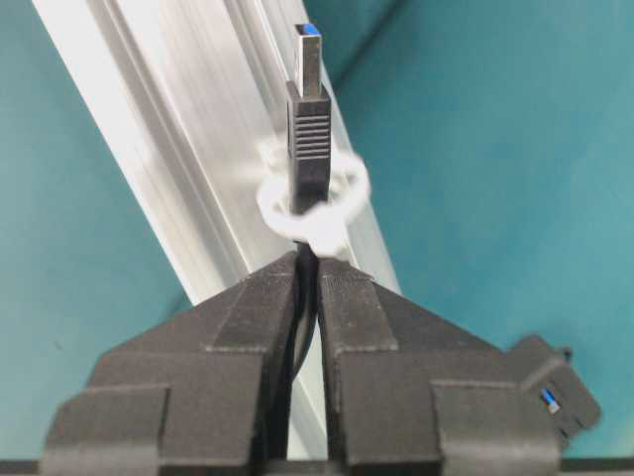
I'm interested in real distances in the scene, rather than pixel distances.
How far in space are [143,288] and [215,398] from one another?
14.0 cm

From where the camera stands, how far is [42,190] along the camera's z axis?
188mm

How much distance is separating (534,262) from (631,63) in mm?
77

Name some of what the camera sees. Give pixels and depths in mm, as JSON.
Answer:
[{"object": "black hub", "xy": [550, 386], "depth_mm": 247}, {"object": "plug", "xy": [308, 140], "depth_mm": 141}]

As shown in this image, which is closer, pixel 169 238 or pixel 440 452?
pixel 440 452

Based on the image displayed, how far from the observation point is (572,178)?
23.3cm

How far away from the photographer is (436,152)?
8.51 inches

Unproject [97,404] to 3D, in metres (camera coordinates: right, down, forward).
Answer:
(-0.025, 0.018, 0.073)

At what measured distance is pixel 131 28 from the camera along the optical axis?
0.155 meters

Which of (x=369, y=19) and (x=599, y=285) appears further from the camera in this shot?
(x=599, y=285)

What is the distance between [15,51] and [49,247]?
0.188 ft

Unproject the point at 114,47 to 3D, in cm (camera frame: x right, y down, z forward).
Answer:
(-4.8, -4.9, 15.6)

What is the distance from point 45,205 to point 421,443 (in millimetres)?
155

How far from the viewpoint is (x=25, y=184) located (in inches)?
7.35

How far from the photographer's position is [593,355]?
0.889 ft

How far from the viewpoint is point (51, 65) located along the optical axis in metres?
0.176

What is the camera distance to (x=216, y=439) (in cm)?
6.9
